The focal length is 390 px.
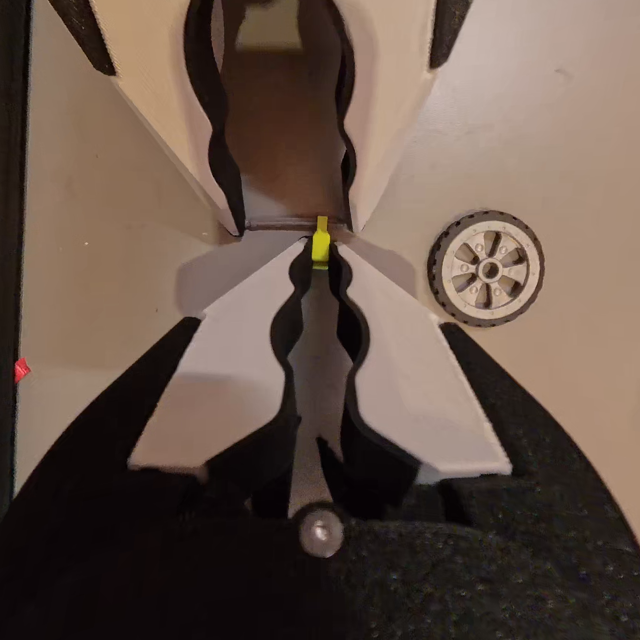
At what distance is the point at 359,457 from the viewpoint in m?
0.08

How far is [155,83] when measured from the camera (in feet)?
0.30

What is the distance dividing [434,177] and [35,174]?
0.15m

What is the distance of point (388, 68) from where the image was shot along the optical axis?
88mm

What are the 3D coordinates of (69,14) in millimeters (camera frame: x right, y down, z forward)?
(-55, -67, 79)

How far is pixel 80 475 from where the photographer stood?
0.07 metres

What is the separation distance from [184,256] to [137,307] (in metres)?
0.03

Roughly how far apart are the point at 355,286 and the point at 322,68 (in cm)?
9.2

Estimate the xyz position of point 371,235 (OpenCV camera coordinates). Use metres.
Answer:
(0.020, -0.035, 0.153)

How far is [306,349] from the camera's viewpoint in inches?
6.38

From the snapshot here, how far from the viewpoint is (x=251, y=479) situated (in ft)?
0.24

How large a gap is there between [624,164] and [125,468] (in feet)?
0.64

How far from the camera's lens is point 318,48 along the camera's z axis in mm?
137

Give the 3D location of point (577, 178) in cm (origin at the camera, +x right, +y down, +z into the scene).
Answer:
(10.3, -5.7, 15.0)

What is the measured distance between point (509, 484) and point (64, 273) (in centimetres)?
16.4

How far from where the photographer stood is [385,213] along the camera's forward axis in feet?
0.49

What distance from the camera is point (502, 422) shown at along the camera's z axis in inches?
2.84
